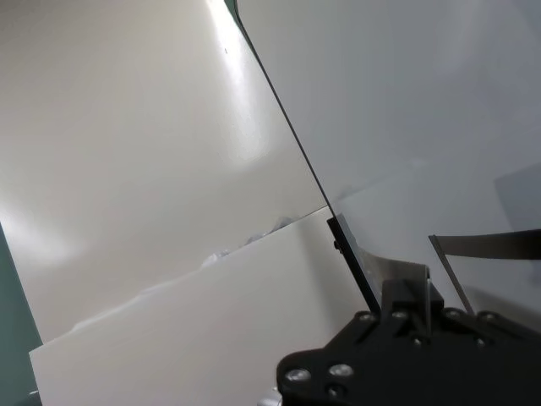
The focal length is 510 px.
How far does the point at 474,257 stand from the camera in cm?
36.2

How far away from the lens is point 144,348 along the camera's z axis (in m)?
1.185

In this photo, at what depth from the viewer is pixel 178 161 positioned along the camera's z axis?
1446 millimetres

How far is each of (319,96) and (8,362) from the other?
1.309 metres

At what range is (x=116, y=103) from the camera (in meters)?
1.523

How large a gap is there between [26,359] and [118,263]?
40.7 cm

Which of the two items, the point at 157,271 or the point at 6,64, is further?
the point at 6,64

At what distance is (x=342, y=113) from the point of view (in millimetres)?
554

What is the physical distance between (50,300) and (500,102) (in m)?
1.377

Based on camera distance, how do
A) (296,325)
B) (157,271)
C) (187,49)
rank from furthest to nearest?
1. (187,49)
2. (157,271)
3. (296,325)

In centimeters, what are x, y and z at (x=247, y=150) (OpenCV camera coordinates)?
(-8.6, -16.6, 143.1)

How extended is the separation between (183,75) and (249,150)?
0.319 meters

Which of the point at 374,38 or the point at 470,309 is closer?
the point at 374,38

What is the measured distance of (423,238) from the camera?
0.463 meters

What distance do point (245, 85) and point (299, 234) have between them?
0.542 meters

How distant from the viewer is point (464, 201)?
1.104 feet

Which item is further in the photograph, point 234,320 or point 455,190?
point 234,320

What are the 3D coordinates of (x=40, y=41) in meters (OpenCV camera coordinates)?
(-0.743, -0.527, 1.619)

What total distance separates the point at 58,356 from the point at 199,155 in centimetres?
62.3

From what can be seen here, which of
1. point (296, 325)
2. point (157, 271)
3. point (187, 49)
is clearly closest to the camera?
point (296, 325)

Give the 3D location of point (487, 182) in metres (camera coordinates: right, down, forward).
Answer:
(0.119, -0.016, 0.293)

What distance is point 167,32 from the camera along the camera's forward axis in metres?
1.568

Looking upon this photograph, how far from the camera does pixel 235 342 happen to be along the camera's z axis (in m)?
1.151
